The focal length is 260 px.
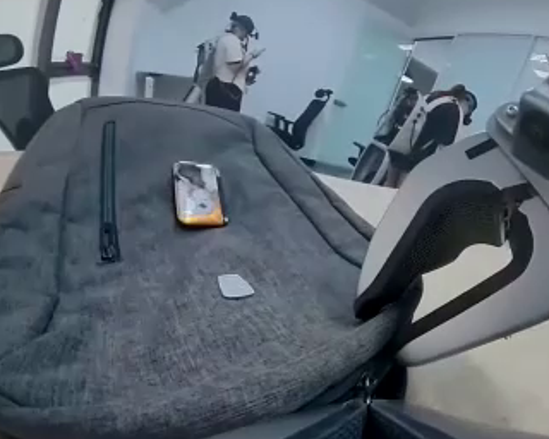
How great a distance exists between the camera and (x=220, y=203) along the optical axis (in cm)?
24.1

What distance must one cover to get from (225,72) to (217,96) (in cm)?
23.6

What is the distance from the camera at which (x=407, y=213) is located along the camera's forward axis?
0.377ft

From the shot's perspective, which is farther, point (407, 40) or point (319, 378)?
point (407, 40)

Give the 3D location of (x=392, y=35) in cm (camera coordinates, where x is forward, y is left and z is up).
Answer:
(310.7, -140.2, 265.1)

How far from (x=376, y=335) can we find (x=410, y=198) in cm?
7.0

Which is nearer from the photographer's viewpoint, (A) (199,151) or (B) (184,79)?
(A) (199,151)

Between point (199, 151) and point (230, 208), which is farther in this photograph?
point (199, 151)

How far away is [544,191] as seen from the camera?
0.223 ft

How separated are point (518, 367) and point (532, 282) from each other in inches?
7.89

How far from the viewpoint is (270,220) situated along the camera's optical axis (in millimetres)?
243

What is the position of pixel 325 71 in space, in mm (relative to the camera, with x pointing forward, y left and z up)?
(3256, -549, 1952)

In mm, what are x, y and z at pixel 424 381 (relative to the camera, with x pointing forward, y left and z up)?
(141, -104, -118)

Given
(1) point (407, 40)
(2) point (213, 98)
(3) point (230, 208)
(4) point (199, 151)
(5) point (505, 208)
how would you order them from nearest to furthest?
1. (5) point (505, 208)
2. (3) point (230, 208)
3. (4) point (199, 151)
4. (2) point (213, 98)
5. (1) point (407, 40)

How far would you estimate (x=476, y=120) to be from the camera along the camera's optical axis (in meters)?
2.06

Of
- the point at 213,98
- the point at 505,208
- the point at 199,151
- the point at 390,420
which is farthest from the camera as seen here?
the point at 213,98

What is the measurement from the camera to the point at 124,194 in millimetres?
224

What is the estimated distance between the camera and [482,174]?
92 mm

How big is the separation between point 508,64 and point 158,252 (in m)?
3.10

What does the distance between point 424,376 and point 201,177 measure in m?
0.26

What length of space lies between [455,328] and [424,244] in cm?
4.8

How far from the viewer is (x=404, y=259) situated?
111mm

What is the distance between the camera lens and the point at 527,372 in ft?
0.46
